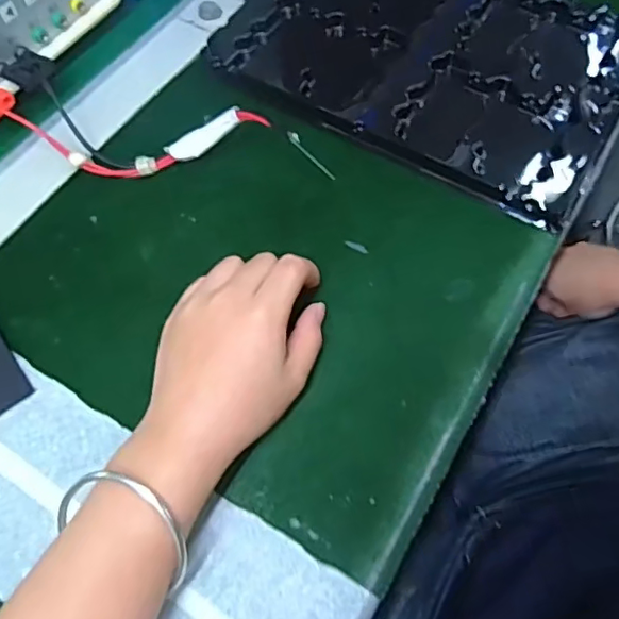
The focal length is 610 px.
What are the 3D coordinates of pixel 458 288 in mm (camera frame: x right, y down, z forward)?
(92, -13, 366)

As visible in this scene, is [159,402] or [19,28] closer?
[159,402]

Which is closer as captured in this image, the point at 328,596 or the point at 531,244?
the point at 328,596

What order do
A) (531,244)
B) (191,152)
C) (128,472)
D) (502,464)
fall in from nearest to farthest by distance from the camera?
(128,472) → (531,244) → (191,152) → (502,464)

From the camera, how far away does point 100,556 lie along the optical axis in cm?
26.9

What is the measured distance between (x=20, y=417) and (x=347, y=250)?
0.682ft

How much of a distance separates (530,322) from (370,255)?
0.289 meters

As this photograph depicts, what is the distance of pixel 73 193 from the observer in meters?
0.416

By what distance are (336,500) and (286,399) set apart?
2.28 inches

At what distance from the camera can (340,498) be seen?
321mm

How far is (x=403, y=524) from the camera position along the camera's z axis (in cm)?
31.4

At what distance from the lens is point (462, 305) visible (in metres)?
0.361

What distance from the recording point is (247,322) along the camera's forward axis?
31.0 cm

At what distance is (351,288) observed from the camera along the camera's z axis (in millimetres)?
371

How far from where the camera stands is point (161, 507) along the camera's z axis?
11.05 inches

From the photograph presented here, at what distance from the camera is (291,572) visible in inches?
12.10

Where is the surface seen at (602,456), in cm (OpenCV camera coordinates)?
(25.1, 12.5, 51.5)

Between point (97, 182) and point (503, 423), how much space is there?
415 mm

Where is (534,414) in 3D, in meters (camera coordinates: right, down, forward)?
(0.210, 0.096, 0.562)

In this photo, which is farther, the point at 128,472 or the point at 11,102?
the point at 11,102

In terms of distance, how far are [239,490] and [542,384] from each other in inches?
13.99

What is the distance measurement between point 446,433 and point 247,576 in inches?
4.82

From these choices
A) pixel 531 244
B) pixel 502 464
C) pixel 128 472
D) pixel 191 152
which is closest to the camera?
pixel 128 472
